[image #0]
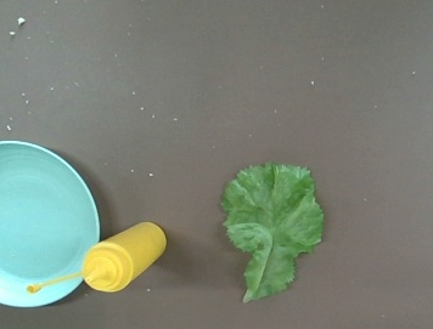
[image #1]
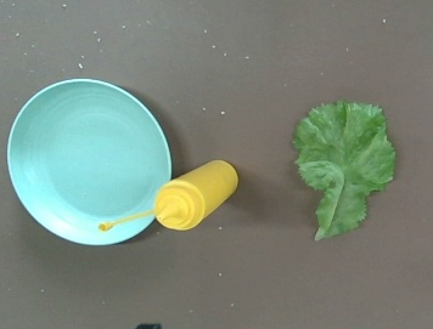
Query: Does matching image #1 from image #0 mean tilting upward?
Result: no
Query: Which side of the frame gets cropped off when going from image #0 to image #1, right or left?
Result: right
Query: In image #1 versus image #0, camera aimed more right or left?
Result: left
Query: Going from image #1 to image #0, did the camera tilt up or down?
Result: up
